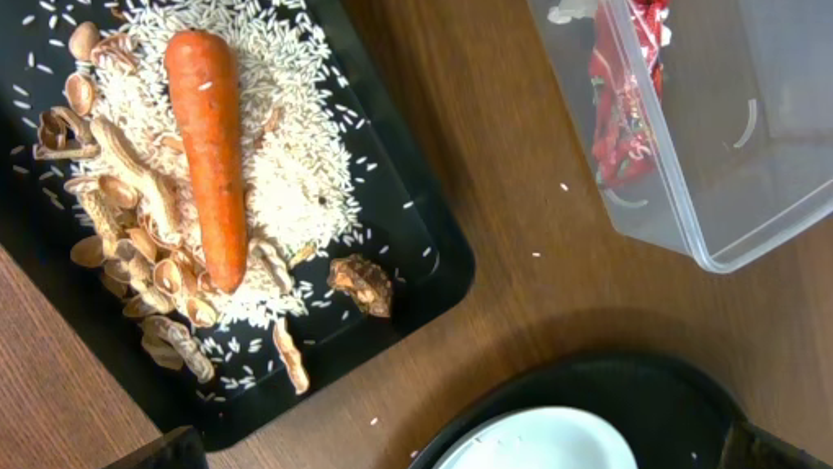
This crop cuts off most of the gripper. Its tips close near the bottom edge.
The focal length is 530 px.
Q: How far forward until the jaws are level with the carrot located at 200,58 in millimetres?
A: 196 mm
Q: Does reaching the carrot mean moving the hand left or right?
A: left
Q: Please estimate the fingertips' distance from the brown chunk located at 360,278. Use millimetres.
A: 222 mm
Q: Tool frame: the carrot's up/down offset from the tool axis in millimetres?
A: up 51 mm
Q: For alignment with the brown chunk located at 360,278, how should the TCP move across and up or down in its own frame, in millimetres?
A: left 62 mm, down 70 mm
